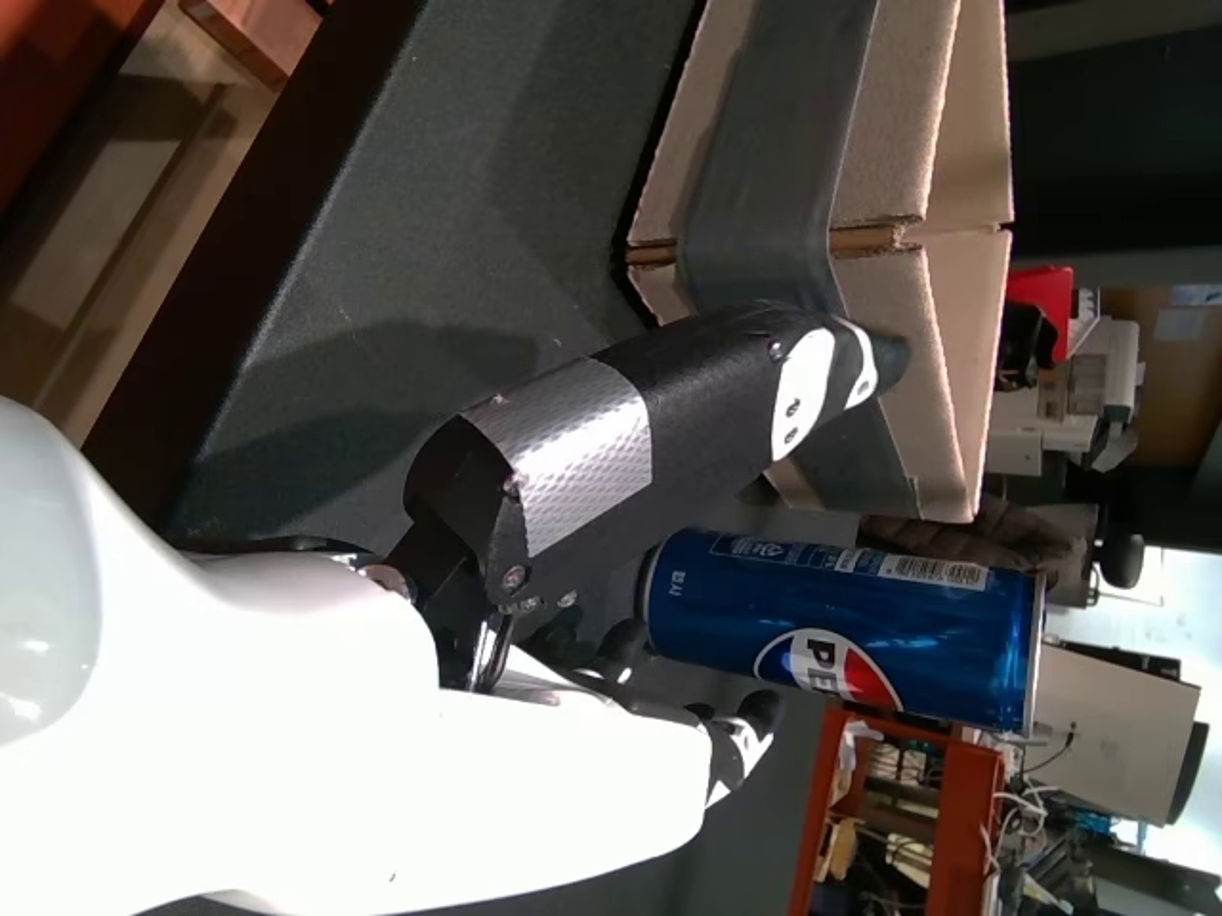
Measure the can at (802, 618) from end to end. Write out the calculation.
Physical span ~ 12.7 cm
Opposite edges: (642, 593), (1036, 655)
Apparent span = sqrt((1036 - 642)**2 + (655 - 593)**2) = 399 px
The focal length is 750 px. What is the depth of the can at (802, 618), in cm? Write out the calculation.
Depth = focal length * physical span / apparent span = 750 * 12.7 / 399 = 23.9 cm
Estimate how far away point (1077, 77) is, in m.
2.285
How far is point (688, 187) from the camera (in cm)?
24.0
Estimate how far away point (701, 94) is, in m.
0.255
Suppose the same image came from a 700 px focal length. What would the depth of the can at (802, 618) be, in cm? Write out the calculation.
Depth = focal length * physical span / apparent span = 700 * 12.7 / 399 = 22.3 cm
